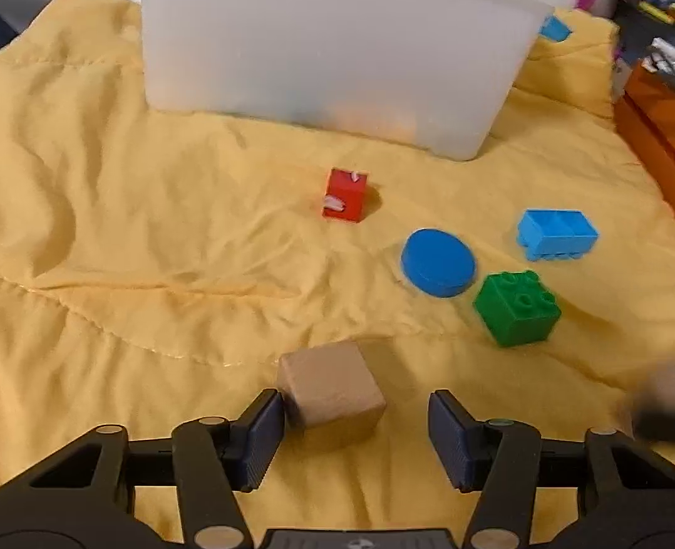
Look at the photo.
For the log: distance between point (572, 106) and point (665, 165)?
a. 2.2 inches
b. 4.4 inches
Answer: b.
How far is point (532, 205) from point (207, 467)?
a. 23.2 inches
b. 11.2 inches
c. 48.3 inches
d. 5.4 inches
Answer: b.
In this image, is point (111, 294) over 20 inches away from the camera?
a. Yes
b. No
Answer: b.
Is point (207, 467) less than 2 inches out from the lens?
a. No
b. Yes
Answer: a.
